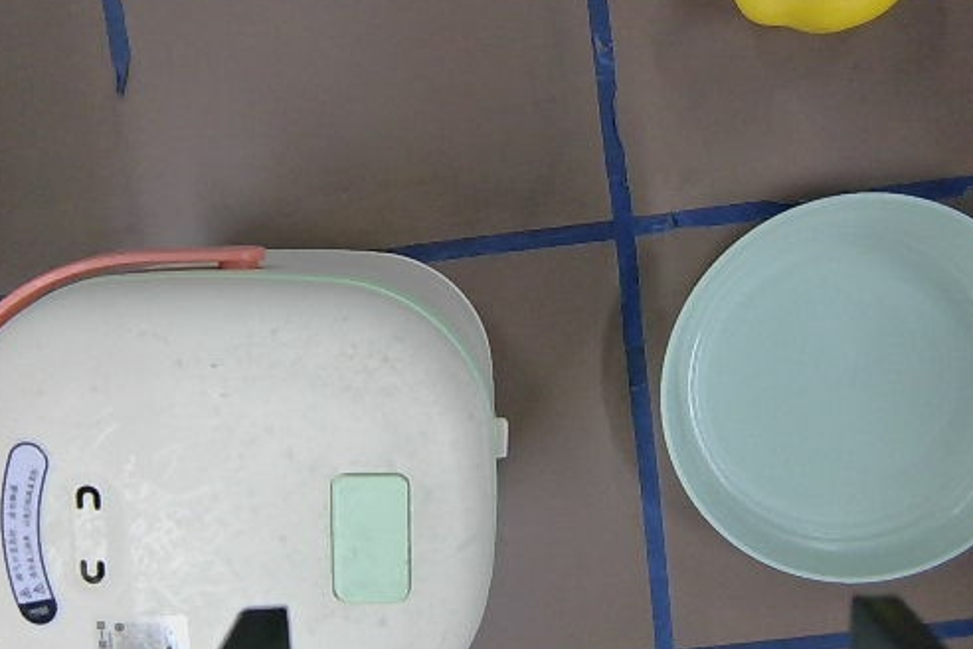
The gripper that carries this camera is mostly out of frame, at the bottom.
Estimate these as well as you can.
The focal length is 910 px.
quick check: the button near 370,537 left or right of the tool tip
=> Hmm, left.
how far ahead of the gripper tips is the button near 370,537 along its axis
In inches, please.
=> I'd say 5.5 in.
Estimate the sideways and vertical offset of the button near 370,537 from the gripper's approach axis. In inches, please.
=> Move the gripper 2.1 in left and 1.4 in down.
